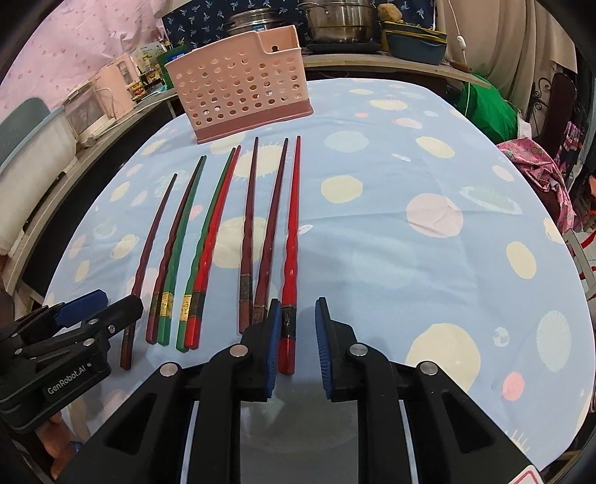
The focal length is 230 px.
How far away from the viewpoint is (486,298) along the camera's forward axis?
0.362 feet

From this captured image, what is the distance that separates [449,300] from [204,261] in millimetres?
170

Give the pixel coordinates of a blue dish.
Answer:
(417, 44)

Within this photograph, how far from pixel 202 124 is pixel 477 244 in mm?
366

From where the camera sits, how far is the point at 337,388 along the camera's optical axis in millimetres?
63

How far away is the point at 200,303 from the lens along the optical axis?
0.143m

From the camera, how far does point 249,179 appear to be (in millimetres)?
215

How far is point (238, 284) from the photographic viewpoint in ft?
0.492

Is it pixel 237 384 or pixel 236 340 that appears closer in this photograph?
pixel 237 384

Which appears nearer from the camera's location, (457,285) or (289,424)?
(289,424)

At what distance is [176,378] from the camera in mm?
59

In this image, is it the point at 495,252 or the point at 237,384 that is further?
the point at 495,252

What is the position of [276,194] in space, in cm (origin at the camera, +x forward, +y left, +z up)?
(19.6, 2.0, 4.9)

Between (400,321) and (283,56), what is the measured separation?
319 mm

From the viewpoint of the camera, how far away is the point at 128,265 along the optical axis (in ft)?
0.596

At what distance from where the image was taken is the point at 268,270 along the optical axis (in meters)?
0.152

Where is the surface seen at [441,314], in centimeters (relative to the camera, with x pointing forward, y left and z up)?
(11.3, -8.3, -3.7)

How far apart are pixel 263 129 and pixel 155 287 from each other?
24.2cm
